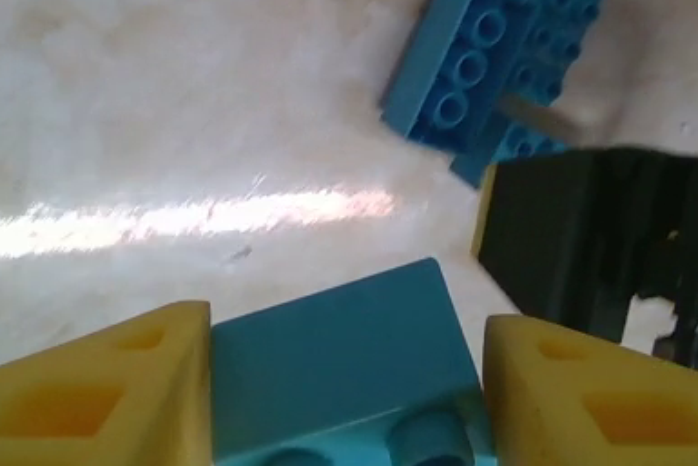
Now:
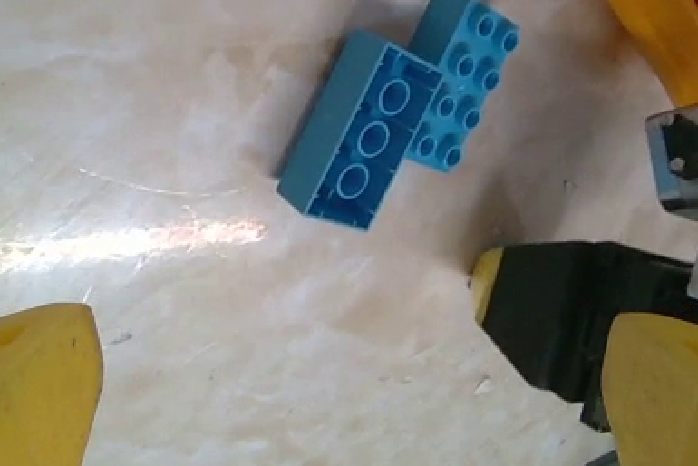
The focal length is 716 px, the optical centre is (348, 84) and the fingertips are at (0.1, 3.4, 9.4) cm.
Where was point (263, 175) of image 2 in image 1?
[367, 105]
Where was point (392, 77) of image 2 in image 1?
[486, 8]
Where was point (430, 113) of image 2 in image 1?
[527, 43]
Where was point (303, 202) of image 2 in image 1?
[404, 128]
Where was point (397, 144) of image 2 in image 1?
[495, 74]
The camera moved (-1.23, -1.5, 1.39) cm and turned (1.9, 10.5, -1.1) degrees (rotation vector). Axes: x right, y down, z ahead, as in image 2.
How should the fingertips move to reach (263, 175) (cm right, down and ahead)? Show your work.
In image 1: (367, 105)
Lens distortion: small
Without the rotation = (367, 105) rotated by (-1.9, -10.5, 1.1) degrees = (234, 128)
Parallax in y = 128 - 175 = -47 px
Pixels from centre = 128 - 84 = 44 px
Depth = (focal length * move down - pixels from centre * move ahead) / parallax = (716 * (-1.5) - 44 * 1.39) / (-47) = (-1074 - 61.16) / (-47) = -1135.16 / (-47) = 24.2 cm
Right of the camera = (x - centre x) * depth / focal length = (263 - 348) * 24.2 / 716 = -2.9 cm
Down from the camera = (y - centre y) * depth / focal length = (175 - 84) * 24.2 / 716 = 3.1 cm
From the fingertips = (right, down, depth) - fingertips = (-2.9, 3.1, 24.2) - (0.1, 3.4, 9.4) = (-3.0, -0.3, 14.8) cm
If I closed now, would that point be between the fingertips? no
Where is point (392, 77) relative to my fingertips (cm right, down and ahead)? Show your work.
In image 1: (486, 8)
Lens distortion: small
Without the rotation = (486, 8) rotated by (-1.9, -10.5, 1.1) degrees = (354, 35)
Parallax in y = 35 - 77 = -42 px
Pixels from centre = 35 - 84 = -49 px
Depth = (focal length * move down - pixels from centre * move ahead) / parallax = (716 * (-1.5) - (-49) * 1.39) / (-42) = (-1074 - (-68.11)) / (-42) = -1005.89 / (-42) = 23.9 cm
Right of the camera = (x - centre x) * depth / focal length = (392 - 348) * 23.9 / 716 = 1.5 cm
Down from the camera = (y - centre y) * depth / focal length = (77 - 84) * 23.9 / 716 = -0.2 cm
From the fingertips = (right, down, depth) - fingertips = (1.5, -0.2, 23.9) - (0.1, 3.4, 9.4) = (1.4, -3.6, 14.5) cm
If I closed now, would that point be between the fingertips? no
